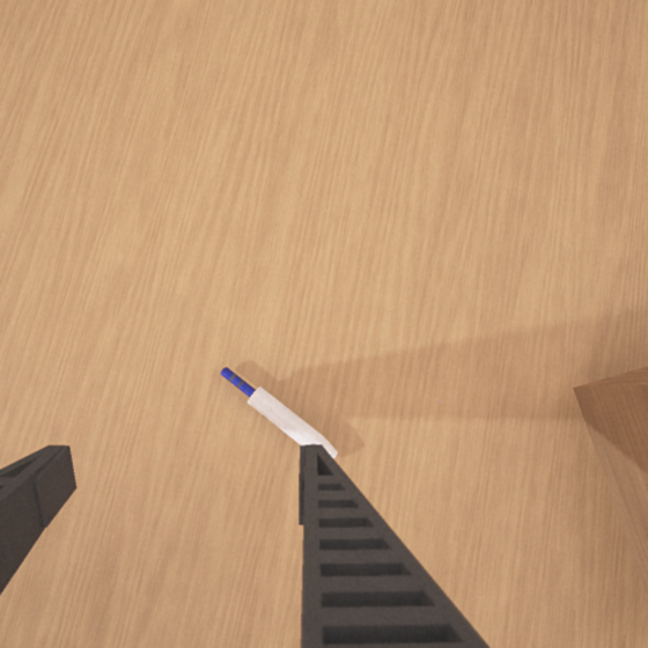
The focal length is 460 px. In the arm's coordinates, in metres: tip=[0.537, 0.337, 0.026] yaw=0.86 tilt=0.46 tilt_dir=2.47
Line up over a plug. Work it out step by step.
Plug: pixel (279, 413)
Going straight down, the gripper lands at: (213, 452)
Offset right in the picture ≈ 0.024 m
Offset up in the picture ≈ 0.014 m
Picture right, in the arm's axes = (cos(yaw), sin(yaw)) = (cos(0.86), sin(0.86)) = (0.652, 0.758)
Picture up, in the arm's axes = (-sin(yaw), cos(yaw)) = (-0.758, 0.652)
Move = offset right * picture right + offset up * picture up = 0.024 * (0.652, 0.758) + 0.014 * (-0.758, 0.652) = (0.005, 0.027) m
New position = tip + move = (0.537, 0.337) + (0.005, 0.027) = (0.542, 0.364) m
Length of the move = sqrt(0.005^2 + 0.027^2) = 0.027 m
Lined up to begin with (within 0.02 m)? 0.027 >= 0.02, so no
